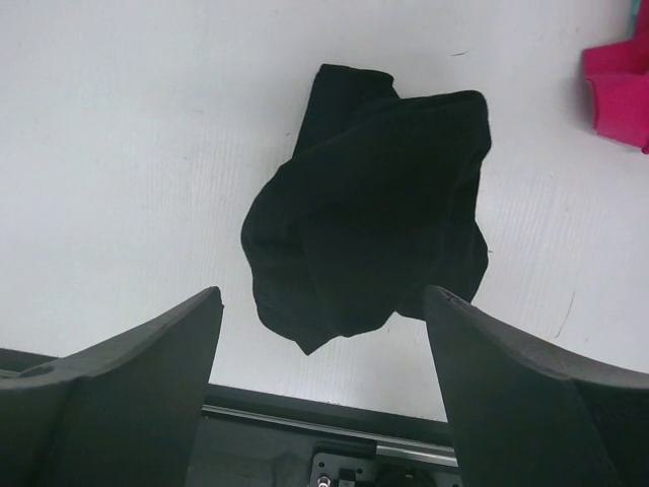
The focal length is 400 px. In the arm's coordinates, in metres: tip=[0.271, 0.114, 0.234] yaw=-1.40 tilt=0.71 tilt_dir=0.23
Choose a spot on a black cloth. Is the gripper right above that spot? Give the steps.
Black cloth: pixel (363, 220)
Going straight down, the gripper lands at: (334, 246)
Gap right in the image ≈ 0.019 m
Gap up in the image ≈ 0.017 m
Image right, in the arm's axes = (cos(yaw), sin(yaw)) = (cos(-1.40), sin(-1.40)) = (0.170, -0.985)
Image up, in the arm's axes = (-sin(yaw), cos(yaw)) = (0.985, 0.170)
Move = gap right * image right + gap up * image up = 0.019 * (0.170, -0.985) + 0.017 * (0.985, 0.170) = (0.020, -0.016) m
Target = tip + move = (0.271, 0.114) + (0.020, -0.016) = (0.291, 0.098) m
Distance to move = sqrt(0.020^2 + (-0.016)^2) = 0.026 m
Lined up (within 0.02 m)? 0.026 >= 0.02, so no
